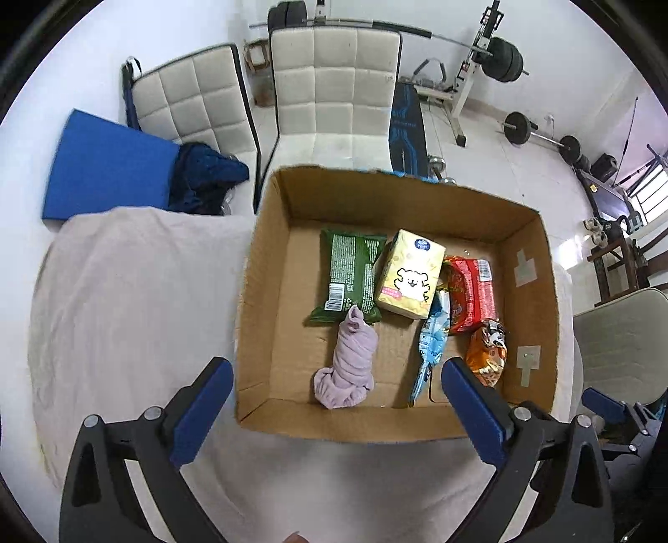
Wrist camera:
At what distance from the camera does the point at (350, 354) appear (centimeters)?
I'd estimate 25.4 centimeters.

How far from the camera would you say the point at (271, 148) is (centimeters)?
About 83.5 centimeters.

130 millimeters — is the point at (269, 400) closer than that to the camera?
No

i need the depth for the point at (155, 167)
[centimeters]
Close to 56.0 centimeters.

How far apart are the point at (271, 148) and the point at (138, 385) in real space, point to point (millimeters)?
Estimated: 867 millimeters.

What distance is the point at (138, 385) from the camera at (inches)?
The depth is 10.5 inches.

